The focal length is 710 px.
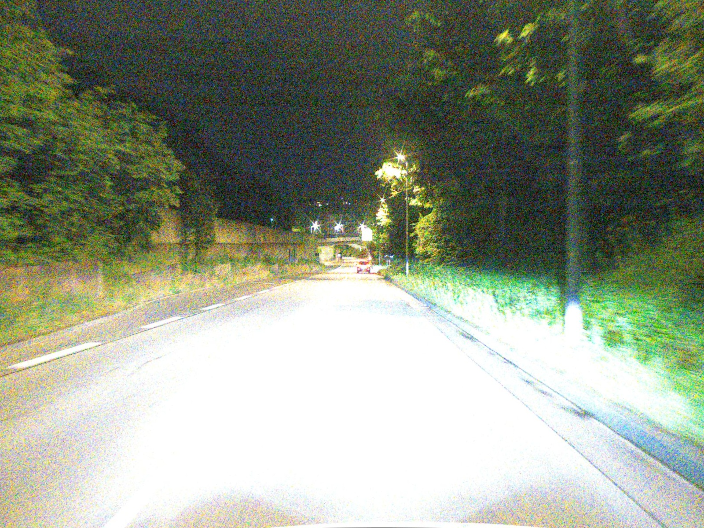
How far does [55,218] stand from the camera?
64.8 feet

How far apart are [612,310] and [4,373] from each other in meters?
9.53

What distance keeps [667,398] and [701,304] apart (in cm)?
413

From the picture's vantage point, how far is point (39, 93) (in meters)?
16.6

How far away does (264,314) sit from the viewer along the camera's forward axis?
20.4m

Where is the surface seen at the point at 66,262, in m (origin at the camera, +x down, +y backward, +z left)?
(-0.05, -19.74, 7.80)

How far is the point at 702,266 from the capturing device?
437 inches

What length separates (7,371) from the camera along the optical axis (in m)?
9.89

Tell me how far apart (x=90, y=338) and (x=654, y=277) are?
10512mm

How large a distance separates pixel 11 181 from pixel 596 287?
15786 mm

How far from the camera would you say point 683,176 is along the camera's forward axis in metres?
14.9

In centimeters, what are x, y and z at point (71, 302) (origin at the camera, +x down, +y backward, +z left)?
(89, -1777, 689)

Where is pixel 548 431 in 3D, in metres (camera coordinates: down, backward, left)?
(1.46, -6.46, -1.80)

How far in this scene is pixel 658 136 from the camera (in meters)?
14.4

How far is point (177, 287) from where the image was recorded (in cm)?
3055

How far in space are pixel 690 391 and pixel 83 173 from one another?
17.7 meters

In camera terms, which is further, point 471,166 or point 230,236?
point 230,236

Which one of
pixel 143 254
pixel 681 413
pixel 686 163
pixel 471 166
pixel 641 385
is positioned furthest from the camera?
pixel 143 254

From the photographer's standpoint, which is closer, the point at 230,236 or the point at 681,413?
the point at 681,413

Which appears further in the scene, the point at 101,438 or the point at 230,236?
the point at 230,236

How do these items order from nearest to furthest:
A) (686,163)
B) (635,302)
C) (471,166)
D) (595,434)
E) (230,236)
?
(595,434), (635,302), (686,163), (471,166), (230,236)

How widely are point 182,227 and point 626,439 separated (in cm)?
4204

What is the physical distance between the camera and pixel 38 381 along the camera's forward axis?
9.10 metres
